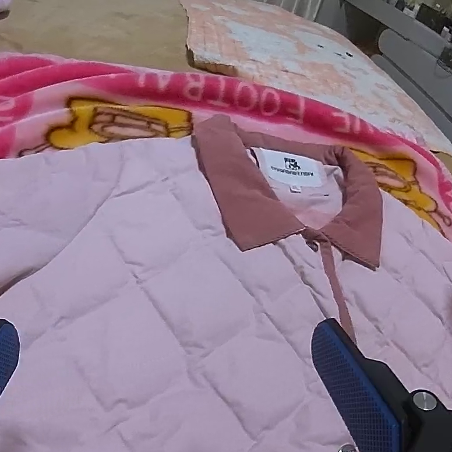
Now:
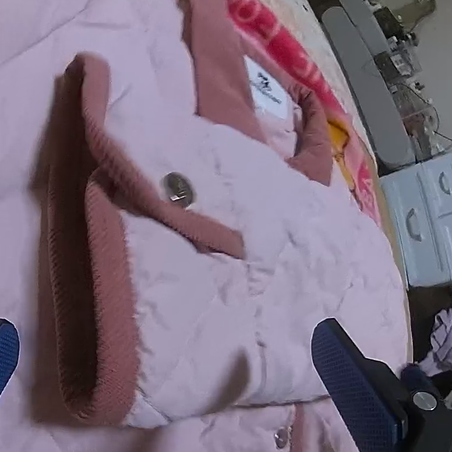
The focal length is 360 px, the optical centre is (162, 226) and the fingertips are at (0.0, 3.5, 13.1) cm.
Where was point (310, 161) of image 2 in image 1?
[350, 211]
